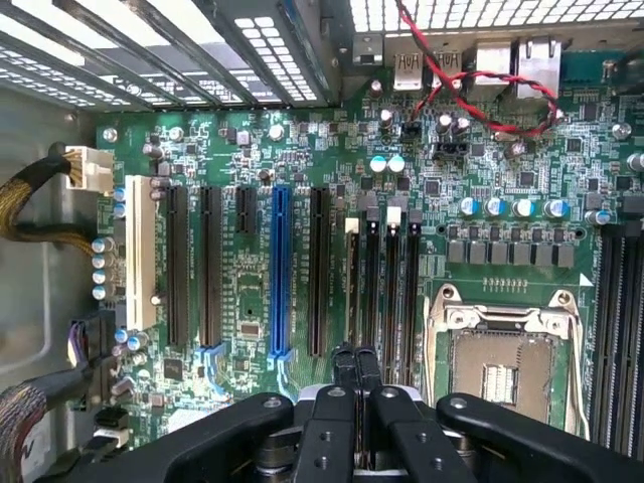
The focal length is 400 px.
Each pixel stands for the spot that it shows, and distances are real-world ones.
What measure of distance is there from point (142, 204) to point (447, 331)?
0.18 meters

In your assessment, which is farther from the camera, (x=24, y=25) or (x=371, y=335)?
(x=371, y=335)

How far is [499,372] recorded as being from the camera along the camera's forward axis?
0.668ft

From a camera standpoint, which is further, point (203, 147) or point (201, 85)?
point (203, 147)

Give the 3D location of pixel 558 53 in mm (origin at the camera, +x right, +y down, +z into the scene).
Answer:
(100, -81, 165)

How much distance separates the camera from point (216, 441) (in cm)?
8.6

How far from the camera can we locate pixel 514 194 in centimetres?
19.8

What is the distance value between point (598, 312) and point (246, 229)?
0.600 feet

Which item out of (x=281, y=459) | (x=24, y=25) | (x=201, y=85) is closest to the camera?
(x=281, y=459)

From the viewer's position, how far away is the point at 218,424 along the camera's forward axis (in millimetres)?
92

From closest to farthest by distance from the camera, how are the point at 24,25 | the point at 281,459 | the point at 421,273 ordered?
the point at 281,459
the point at 24,25
the point at 421,273

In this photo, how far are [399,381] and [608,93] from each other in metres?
0.18

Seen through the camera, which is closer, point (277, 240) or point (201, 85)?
point (201, 85)

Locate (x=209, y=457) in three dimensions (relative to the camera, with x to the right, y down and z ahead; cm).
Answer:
(-2.4, 4.6, 8.5)

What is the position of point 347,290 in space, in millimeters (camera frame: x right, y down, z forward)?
(14, 24, 212)

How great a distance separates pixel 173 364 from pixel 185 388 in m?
0.02

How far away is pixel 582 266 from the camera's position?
0.20 m

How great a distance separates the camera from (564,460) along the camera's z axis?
0.257 feet

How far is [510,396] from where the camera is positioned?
0.20 m

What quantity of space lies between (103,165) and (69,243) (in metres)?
0.05

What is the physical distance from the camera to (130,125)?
0.23 m

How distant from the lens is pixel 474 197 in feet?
0.66

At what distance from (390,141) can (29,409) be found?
20.5 cm
